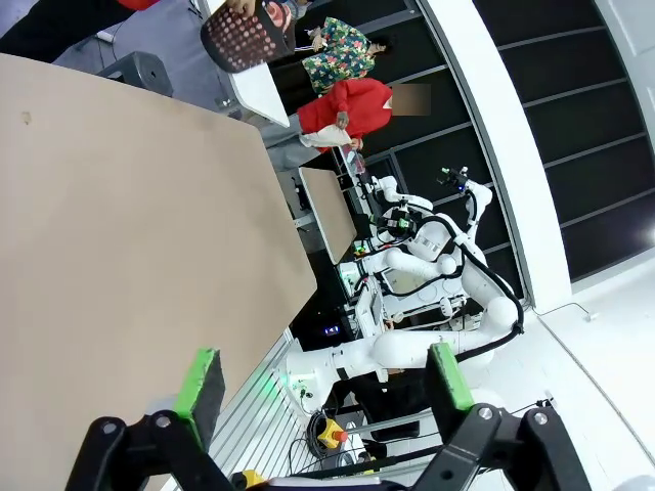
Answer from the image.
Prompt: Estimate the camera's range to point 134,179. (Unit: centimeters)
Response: 52.8cm

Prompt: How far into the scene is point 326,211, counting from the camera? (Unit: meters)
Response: 2.240m

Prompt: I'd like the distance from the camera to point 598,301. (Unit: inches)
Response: 149.5in

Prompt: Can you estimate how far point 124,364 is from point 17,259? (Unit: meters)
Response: 0.185m

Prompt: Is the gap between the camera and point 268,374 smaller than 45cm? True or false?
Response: False

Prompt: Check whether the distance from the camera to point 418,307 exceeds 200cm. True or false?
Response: True

